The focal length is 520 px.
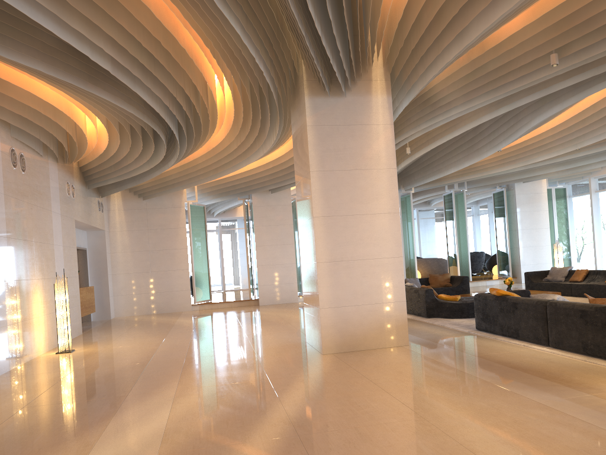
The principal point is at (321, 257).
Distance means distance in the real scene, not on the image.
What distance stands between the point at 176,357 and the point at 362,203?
3544mm

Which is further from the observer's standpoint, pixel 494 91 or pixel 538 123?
pixel 538 123

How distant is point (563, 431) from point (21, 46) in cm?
601

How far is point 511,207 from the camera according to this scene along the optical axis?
18.8 m

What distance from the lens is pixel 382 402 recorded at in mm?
4599

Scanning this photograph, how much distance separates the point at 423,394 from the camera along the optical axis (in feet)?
15.7

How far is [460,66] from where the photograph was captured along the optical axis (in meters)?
7.58

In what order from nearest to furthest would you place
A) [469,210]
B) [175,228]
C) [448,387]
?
[448,387] < [175,228] < [469,210]

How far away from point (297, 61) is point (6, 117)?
4412mm

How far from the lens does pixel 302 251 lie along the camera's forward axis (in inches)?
322

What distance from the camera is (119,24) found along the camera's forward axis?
5.48 m

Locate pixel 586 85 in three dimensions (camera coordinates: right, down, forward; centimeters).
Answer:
(402, -262, 795)

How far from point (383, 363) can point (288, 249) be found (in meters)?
10.7

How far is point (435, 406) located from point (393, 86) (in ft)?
17.4

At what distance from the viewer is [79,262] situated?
1495cm

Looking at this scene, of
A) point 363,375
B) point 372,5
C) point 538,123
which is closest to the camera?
point 363,375

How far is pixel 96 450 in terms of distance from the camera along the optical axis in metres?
3.86

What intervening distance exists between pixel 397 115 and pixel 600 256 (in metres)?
13.1

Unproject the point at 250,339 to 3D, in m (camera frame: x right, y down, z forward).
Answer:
(-1.23, 1.42, 9.15)

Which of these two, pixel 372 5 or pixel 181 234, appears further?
pixel 181 234

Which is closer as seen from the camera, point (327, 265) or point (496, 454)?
point (496, 454)

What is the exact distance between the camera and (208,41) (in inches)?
249

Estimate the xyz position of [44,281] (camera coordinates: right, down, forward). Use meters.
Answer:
(-4.99, 0.42, 9.46)
